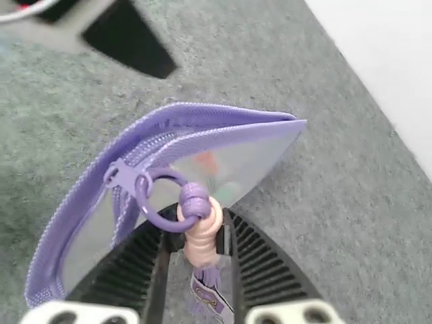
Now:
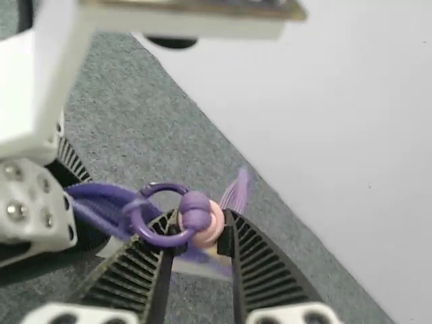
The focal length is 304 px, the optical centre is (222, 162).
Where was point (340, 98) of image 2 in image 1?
out of view
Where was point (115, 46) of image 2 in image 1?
out of view
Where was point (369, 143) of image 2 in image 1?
out of view
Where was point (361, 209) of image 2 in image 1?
out of view
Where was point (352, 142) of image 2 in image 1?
out of view
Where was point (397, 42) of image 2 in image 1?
out of view
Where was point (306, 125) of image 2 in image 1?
out of view
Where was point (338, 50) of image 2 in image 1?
out of view
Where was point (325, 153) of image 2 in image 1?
out of view
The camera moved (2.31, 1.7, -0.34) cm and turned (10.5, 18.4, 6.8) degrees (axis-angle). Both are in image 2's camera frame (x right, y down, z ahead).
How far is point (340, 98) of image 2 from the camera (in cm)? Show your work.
In image 1: out of view, so can't triangulate
Depth by eye ≈ 41.4 cm
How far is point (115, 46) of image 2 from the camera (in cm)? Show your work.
In image 1: out of view, so can't triangulate
Depth by eye ≈ 45.8 cm
